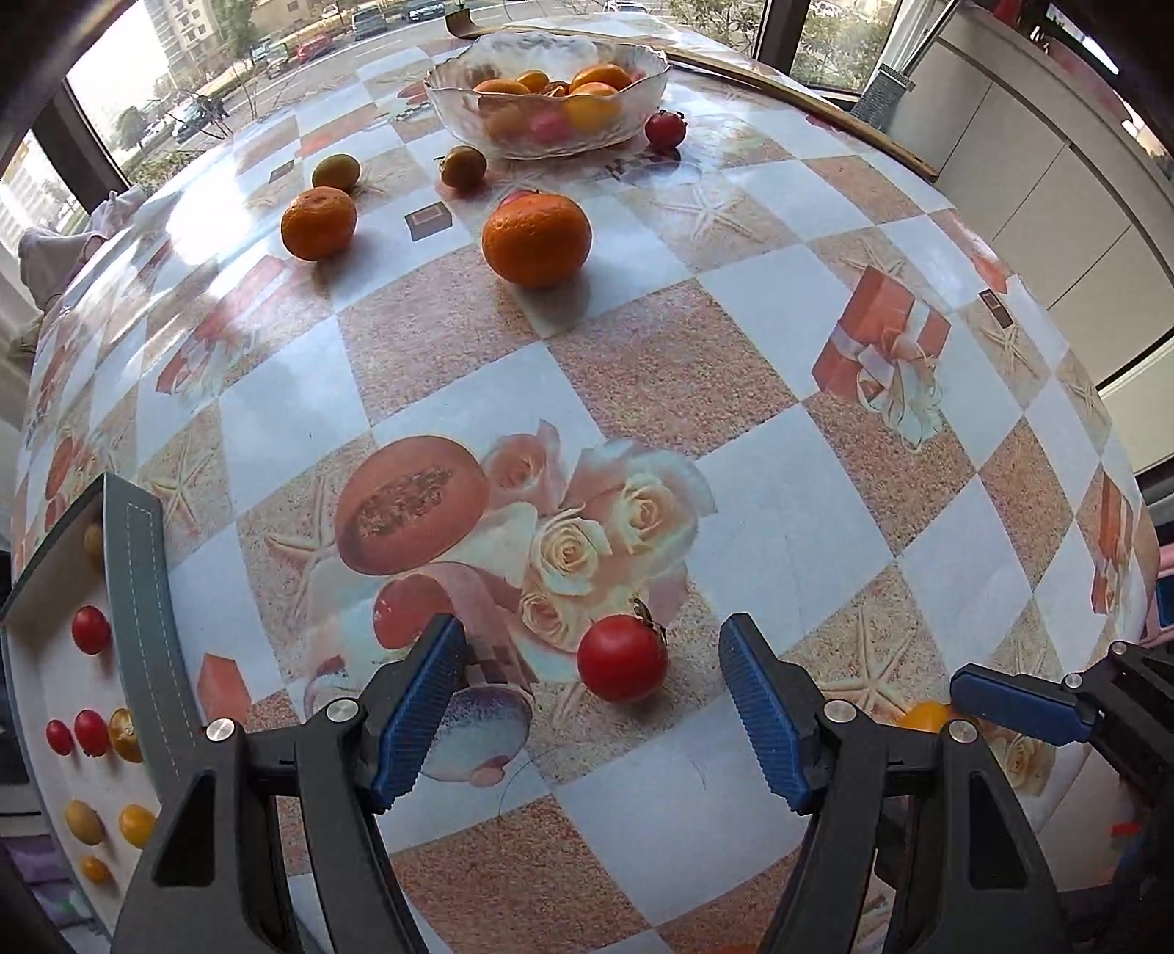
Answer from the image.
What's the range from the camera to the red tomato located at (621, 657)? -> 10.2 cm
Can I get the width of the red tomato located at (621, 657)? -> 2.2 cm
